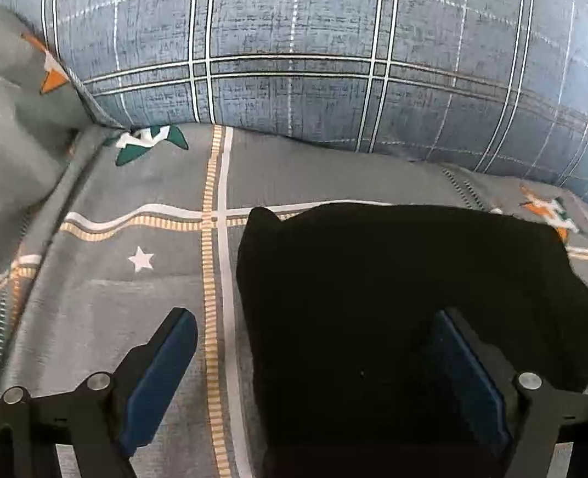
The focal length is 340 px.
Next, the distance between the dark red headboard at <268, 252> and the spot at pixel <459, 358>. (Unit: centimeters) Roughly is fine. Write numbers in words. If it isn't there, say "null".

null

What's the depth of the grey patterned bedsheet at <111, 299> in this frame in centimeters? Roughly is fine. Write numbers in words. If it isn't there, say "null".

eighteen centimetres

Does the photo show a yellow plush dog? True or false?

false

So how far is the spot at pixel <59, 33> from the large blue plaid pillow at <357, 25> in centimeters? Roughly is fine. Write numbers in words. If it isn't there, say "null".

twenty-eight centimetres

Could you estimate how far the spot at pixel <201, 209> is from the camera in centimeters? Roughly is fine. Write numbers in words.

twenty-three centimetres

